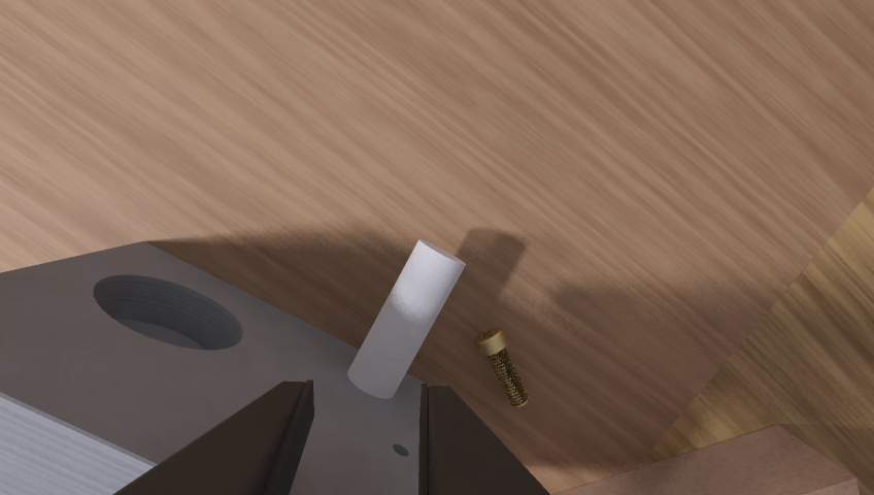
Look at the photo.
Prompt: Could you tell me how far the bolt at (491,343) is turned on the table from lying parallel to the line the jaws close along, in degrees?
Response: 61°

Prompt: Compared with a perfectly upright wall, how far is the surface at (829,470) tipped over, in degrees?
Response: 0°

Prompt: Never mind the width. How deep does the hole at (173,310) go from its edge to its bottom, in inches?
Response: 0.6 in

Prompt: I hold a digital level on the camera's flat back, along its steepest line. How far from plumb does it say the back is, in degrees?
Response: 82°

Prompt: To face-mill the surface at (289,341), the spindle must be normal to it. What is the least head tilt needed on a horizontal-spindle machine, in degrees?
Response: 0°

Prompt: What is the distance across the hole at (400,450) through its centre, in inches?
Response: 0.2 in

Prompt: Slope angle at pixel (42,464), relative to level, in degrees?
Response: 0°

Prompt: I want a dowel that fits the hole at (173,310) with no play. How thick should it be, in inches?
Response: 1.7 in

